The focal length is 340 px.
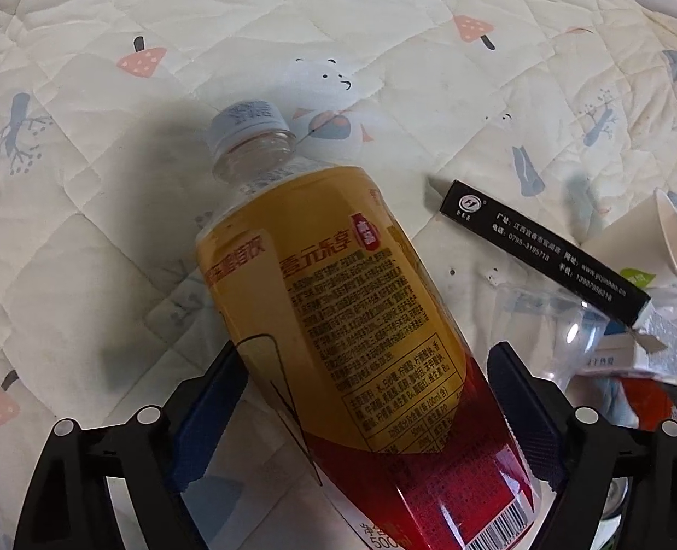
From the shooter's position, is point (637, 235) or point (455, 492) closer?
point (455, 492)

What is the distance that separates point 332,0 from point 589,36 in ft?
0.741

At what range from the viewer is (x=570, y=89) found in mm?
198

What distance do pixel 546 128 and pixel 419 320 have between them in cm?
22.1

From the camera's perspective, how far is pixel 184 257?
12.9 centimetres

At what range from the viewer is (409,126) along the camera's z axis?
0.175 meters

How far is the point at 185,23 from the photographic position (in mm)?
132

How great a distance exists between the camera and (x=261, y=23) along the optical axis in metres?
0.144

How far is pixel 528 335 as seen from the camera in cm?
17.9

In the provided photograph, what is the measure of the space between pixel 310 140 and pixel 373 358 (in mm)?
116

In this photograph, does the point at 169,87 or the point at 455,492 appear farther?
the point at 169,87

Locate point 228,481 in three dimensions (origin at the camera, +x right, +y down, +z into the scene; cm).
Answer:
(-4.6, 8.4, 11.4)

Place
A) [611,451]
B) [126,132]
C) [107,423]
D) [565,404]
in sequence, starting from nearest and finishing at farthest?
[611,451] < [565,404] < [107,423] < [126,132]

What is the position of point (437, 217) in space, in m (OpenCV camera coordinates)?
(0.053, -0.031, 0.174)

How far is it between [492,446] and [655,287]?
0.606 feet

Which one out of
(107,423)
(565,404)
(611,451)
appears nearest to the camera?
(611,451)

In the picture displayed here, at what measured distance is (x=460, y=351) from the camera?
0.306 feet

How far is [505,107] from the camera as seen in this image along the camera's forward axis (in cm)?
19.3

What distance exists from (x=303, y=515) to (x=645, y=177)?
457mm

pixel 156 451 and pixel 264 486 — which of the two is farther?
pixel 264 486

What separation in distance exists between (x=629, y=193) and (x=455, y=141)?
26.6 cm

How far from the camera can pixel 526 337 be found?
0.178 m

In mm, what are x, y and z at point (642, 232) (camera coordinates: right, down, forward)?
(198, -25, 153)
